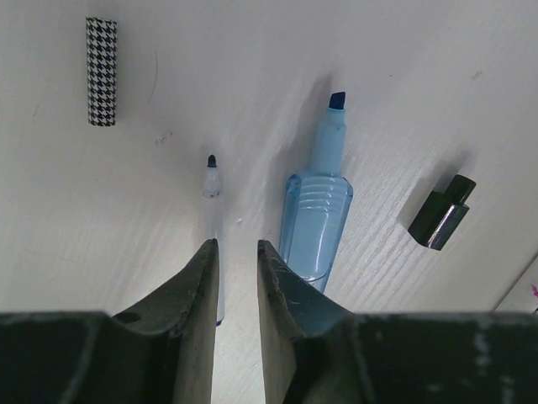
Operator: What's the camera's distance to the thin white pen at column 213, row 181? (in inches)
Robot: 5.8
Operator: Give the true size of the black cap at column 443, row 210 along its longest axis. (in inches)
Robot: 1.3
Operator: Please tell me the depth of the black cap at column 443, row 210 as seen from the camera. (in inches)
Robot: 6.1
